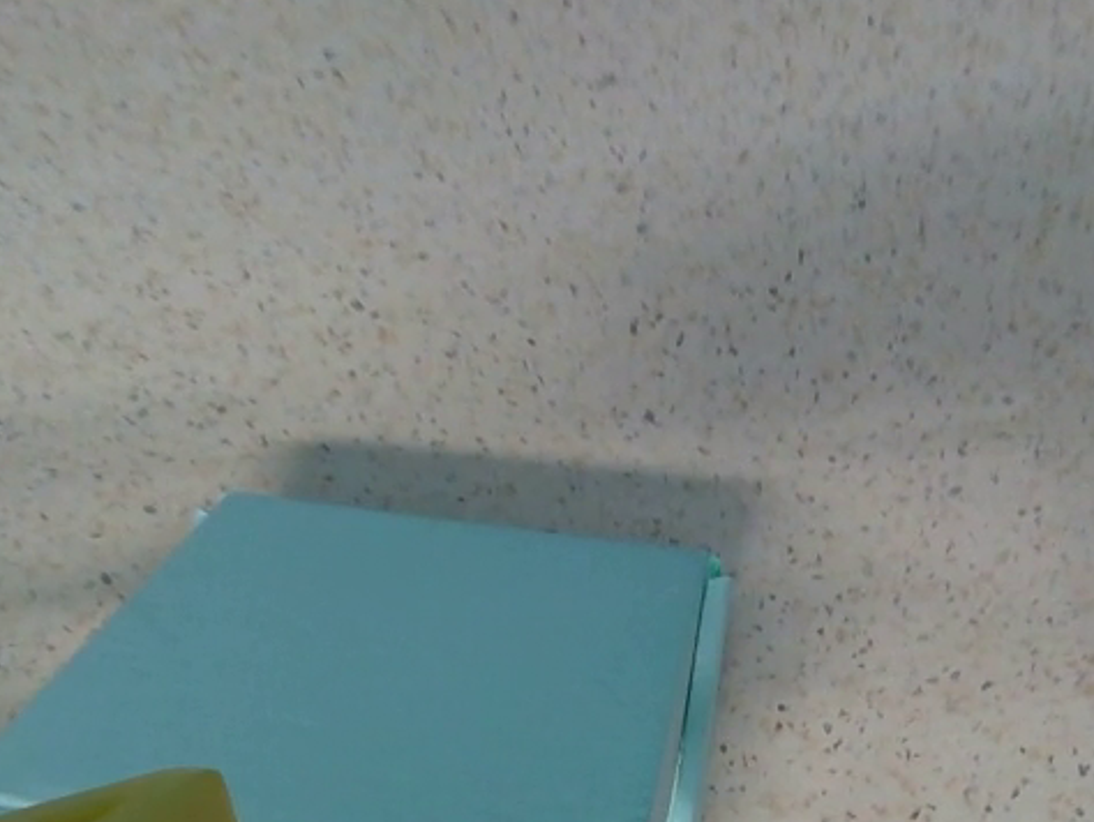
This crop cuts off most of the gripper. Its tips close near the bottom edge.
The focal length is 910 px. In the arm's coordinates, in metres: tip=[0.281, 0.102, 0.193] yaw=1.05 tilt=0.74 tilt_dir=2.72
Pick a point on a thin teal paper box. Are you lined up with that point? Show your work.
Thin teal paper box: pixel (451, 716)
Going straight down, the gripper lands at: (736, 760)
Gap right in the image ≈ -0.059 m
Gap up in the image ≈ 0.012 m
Image right, in the arm's axes = (cos(yaw), sin(yaw)) = (cos(1.05), sin(1.05)) = (0.498, 0.867)
Image up, in the arm's axes = (-sin(yaw), cos(yaw)) = (-0.867, 0.498)
Move = gap right · image right + gap up · image up = -0.059 · (0.498, 0.867) + 0.012 · (-0.867, 0.498) = (-0.040, -0.045) m
New position = tip + move = (0.281, 0.102) + (-0.040, -0.045) = (0.241, 0.057) m
Distance to move = √((-0.040)² + (-0.045)²) = 0.060 m
Lined up (within 0.02 m)? 0.060 ≥ 0.02, so no
